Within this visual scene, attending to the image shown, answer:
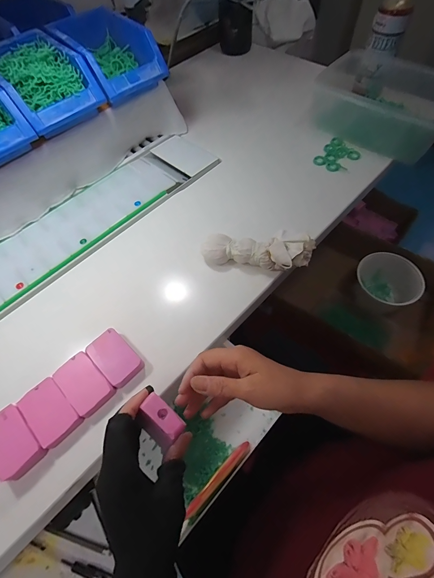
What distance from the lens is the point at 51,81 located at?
447 mm

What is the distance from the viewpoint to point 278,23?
97.8cm

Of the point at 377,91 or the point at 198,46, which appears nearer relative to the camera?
the point at 377,91

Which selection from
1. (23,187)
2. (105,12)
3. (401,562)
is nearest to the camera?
(401,562)

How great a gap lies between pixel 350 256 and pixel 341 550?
0.66m

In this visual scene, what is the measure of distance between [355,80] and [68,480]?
92.6cm

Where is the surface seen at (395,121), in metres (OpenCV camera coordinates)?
(0.311, -0.293, 0.515)

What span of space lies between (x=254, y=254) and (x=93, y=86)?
37.1 centimetres

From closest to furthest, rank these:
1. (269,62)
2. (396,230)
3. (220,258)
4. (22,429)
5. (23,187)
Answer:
(22,429) < (220,258) < (23,187) < (269,62) < (396,230)

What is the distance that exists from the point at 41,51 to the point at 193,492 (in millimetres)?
700

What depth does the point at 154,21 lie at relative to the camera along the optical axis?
87.0 centimetres

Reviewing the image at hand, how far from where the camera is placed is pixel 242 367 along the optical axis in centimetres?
29.8

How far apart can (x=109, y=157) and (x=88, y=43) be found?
0.696 feet

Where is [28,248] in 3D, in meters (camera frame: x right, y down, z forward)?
(-0.311, -0.068, 0.487)

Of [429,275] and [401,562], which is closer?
[401,562]

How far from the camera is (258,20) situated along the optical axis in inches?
40.07

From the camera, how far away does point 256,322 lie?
0.86 metres

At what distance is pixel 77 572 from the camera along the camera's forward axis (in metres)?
0.37

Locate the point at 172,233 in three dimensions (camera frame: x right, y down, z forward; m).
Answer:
(-0.132, -0.166, 0.874)

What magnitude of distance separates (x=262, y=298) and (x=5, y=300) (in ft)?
1.26

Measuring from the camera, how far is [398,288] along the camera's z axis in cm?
68.3

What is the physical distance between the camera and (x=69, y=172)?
52.9 centimetres
